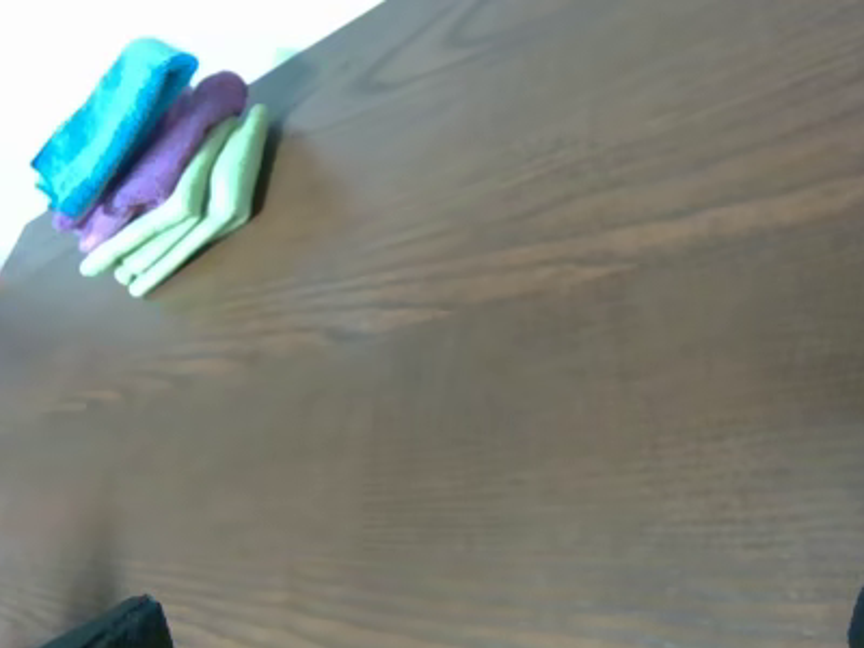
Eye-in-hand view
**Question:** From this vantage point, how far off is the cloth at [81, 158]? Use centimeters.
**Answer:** 54.5 cm

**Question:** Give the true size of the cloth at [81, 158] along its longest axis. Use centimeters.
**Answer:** 15.4 cm

